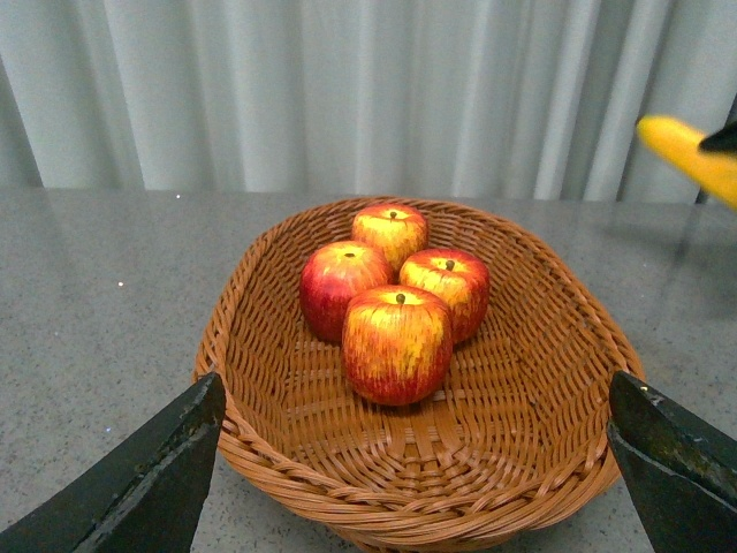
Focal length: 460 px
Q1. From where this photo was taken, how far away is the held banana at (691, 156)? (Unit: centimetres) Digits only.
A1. 39.0

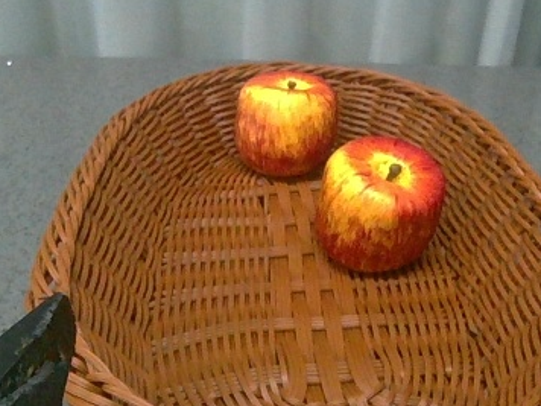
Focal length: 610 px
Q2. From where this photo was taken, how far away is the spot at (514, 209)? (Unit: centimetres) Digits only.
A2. 30.9

